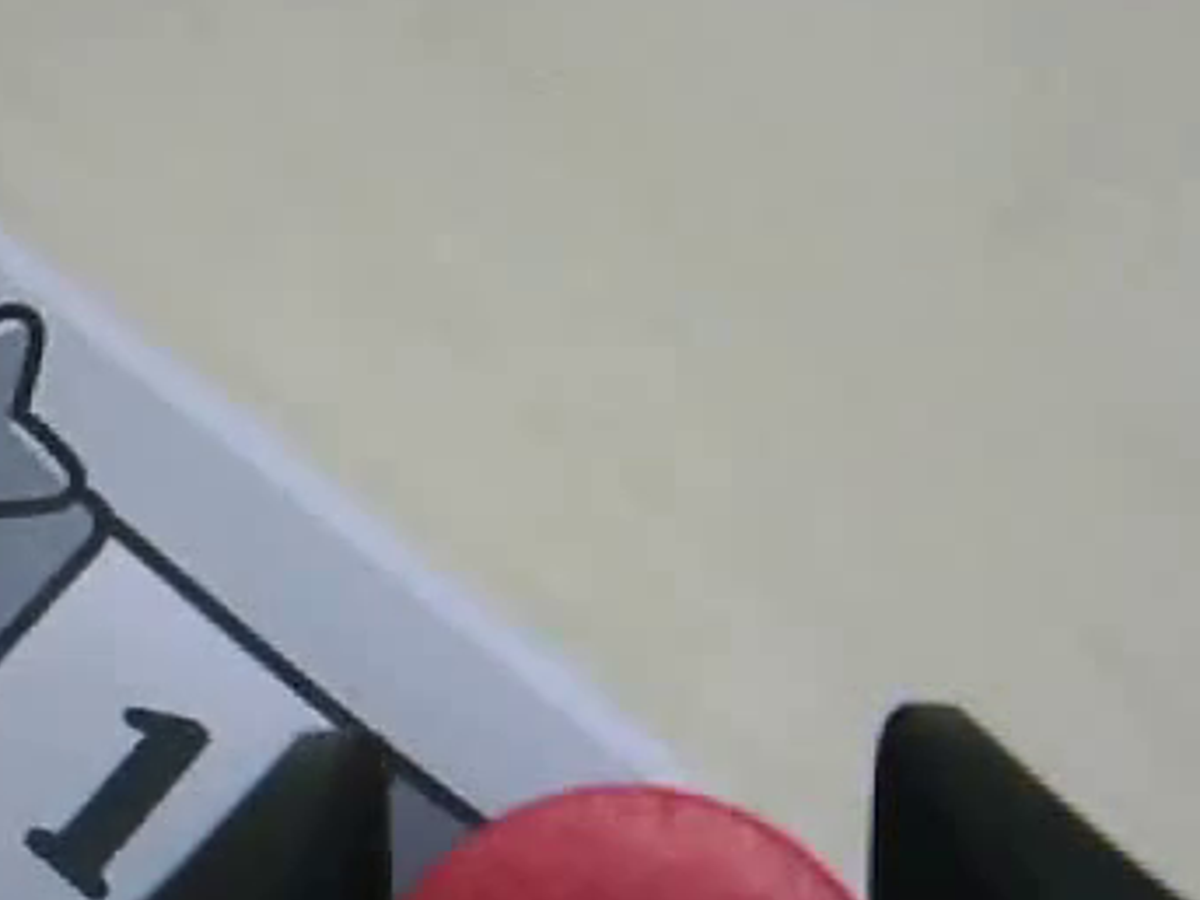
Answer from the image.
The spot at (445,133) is 0 millimeters above the table.
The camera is 212 millimeters above the table.
